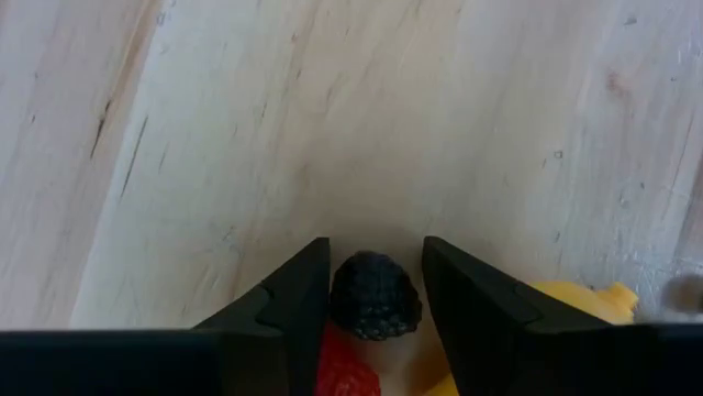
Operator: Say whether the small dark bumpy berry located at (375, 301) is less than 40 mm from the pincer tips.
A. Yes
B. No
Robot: A.
